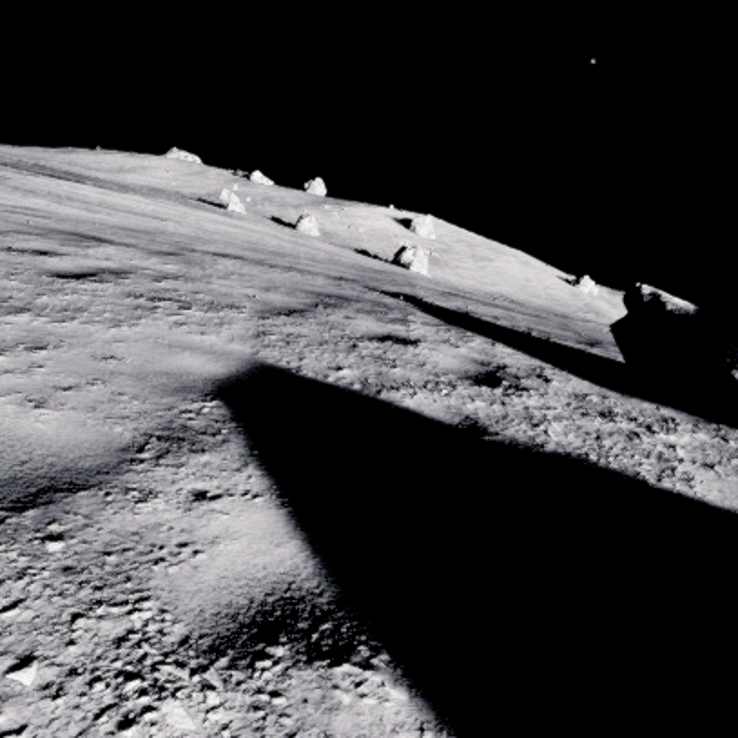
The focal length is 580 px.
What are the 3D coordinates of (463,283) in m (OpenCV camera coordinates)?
(8.15, -7.88, 52.58)

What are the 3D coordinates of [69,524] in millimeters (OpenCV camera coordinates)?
(-1092, 558, 2077)

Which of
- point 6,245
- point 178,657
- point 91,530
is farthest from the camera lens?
point 6,245

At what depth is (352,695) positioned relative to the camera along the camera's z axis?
176 centimetres

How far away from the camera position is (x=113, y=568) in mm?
1942

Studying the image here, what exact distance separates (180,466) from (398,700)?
135cm

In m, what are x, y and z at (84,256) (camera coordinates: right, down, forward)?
(-3.38, -1.34, 6.41)

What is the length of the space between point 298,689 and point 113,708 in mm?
491

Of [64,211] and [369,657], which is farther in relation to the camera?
[64,211]

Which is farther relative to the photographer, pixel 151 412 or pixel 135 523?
pixel 151 412

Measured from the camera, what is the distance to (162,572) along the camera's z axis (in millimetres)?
1991

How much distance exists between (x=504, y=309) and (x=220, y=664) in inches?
484

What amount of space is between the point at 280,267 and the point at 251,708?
8544mm

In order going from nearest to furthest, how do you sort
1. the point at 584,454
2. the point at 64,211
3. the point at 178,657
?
the point at 178,657
the point at 584,454
the point at 64,211

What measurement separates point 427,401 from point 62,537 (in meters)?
2.80

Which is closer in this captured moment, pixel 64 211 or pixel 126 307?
pixel 126 307

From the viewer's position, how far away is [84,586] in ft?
6.02

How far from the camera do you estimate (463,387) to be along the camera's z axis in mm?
4940

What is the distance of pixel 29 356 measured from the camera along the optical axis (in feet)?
11.1

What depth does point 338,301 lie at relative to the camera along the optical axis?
7145 millimetres

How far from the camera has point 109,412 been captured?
2958mm

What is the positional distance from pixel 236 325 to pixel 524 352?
3422 millimetres

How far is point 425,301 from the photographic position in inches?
376
